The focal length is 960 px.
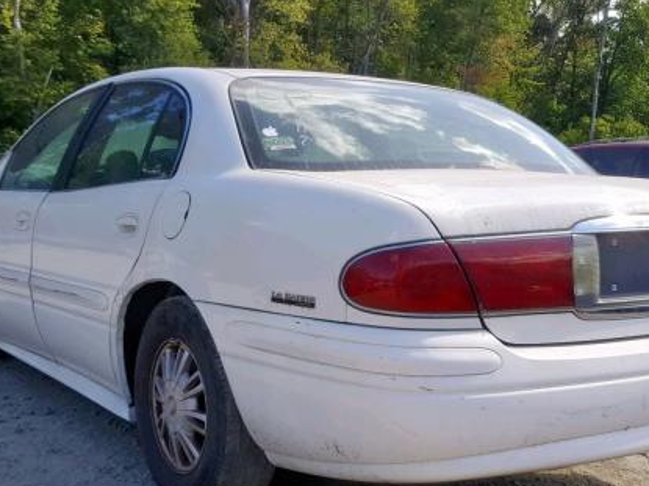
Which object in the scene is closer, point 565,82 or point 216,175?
point 216,175

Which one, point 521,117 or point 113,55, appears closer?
point 521,117

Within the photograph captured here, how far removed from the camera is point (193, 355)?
329 centimetres

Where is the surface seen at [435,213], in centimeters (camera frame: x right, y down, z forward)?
(32, -8, 273)

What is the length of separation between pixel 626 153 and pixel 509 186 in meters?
9.93

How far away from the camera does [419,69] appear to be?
4861cm

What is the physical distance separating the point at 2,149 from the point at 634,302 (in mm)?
39531

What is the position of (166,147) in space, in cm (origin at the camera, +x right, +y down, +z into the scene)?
(-61, -37, 376)

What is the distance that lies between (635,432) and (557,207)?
73 cm

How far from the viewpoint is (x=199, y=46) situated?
43.8 metres

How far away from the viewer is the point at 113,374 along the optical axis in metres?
3.84

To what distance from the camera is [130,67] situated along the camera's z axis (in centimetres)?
4540

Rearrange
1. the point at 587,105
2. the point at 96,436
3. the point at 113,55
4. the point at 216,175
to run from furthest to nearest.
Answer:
the point at 587,105 → the point at 113,55 → the point at 96,436 → the point at 216,175

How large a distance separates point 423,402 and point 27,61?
41.6 metres

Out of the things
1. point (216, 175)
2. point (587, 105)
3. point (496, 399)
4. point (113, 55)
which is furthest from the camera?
point (587, 105)

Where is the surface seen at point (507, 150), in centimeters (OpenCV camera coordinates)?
(75, -38, 390)

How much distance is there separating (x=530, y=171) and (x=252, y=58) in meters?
38.4

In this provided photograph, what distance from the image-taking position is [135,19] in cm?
4405

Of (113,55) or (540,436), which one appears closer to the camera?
(540,436)

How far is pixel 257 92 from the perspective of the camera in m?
3.75

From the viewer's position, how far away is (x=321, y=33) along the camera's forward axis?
4756cm

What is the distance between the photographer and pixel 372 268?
269cm

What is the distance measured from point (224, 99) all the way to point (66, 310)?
121 cm
